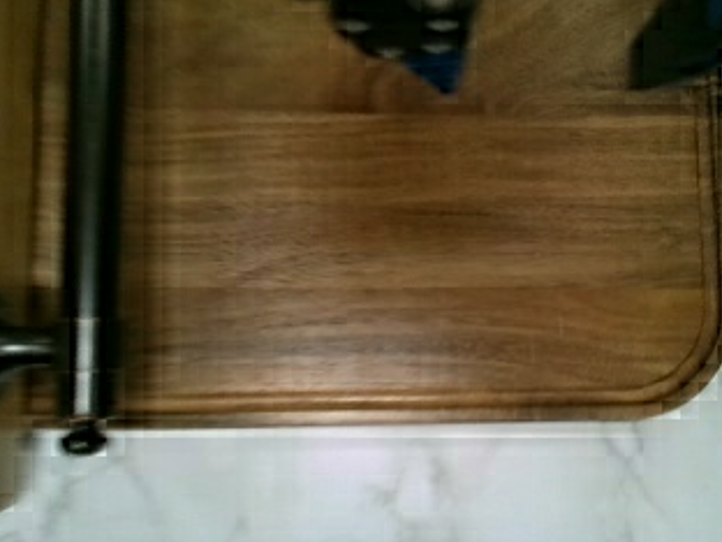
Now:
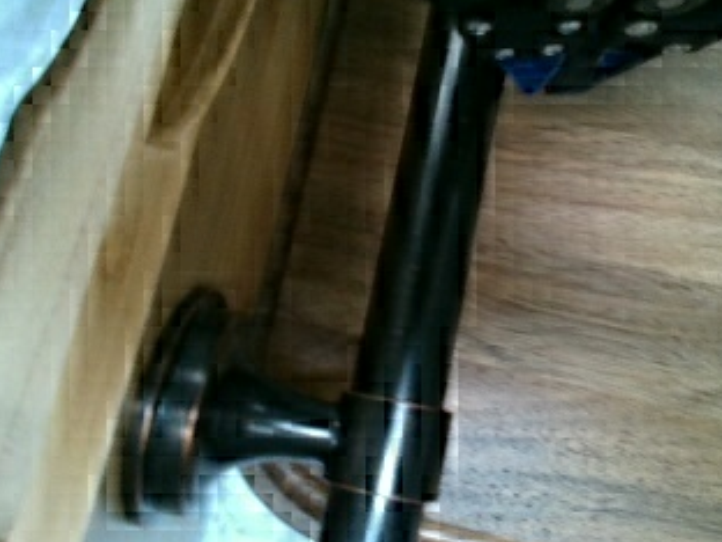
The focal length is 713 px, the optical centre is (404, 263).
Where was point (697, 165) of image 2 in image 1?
[225, 122]
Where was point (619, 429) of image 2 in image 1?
[196, 309]
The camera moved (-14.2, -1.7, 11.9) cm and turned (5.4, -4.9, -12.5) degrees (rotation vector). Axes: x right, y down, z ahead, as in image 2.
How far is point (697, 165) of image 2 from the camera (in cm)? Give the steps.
Match in image 1: (225, 122)
Lens distortion: small
Corrected for the turn = (225, 122) rotated by (-5.4, 4.9, 12.5) degrees = (317, 164)
Shift in x = 317 - 697 = -380 px
Pixels from centre = 317 - 404 = -87 px
Depth = (focal length * move right - pixels from centre * move ahead) / shift = (713 * (-14.2) - (-87) * 11.9) / (-380) = (-10124.6 - (-1035.3)) / (-380) = -9089.3 / (-380) = 23.9 cm
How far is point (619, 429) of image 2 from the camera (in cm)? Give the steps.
Match in image 1: (196, 309)
Lens distortion: small
Corrected for the turn = (196, 309) rotated by (-5.4, 4.9, 12.5) degrees = (247, 336)
Shift in x = 247 - 619 = -372 px
Pixels from centre = 247 - 404 = -157 px
Depth = (focal length * move right - pixels from centre * move ahead) / shift = (713 * (-14.2) - (-157) * 11.9) / (-372) = (-10124.6 - (-1868.3)) / (-372) = -8256.3 / (-372) = 22.2 cm
